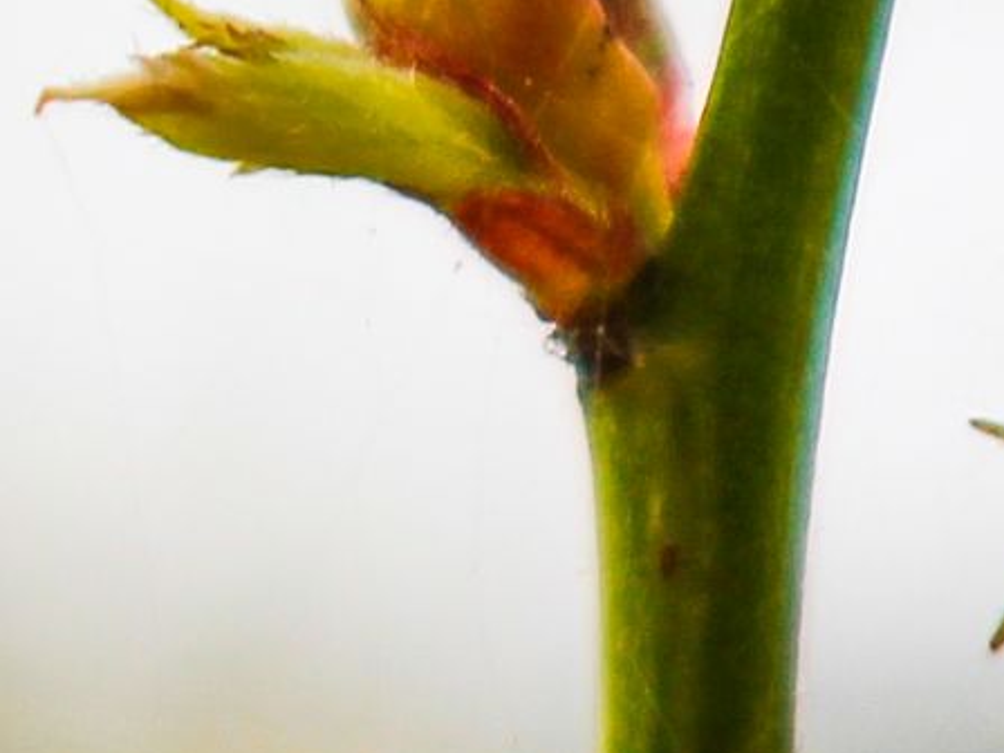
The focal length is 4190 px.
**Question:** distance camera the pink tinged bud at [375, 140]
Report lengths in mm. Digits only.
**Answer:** 84

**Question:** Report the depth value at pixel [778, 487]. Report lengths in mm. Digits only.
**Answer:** 82

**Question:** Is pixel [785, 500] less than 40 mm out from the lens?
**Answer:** no

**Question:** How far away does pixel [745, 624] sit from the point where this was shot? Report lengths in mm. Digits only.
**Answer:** 81

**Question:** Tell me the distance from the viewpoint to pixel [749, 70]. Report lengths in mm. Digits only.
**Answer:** 82

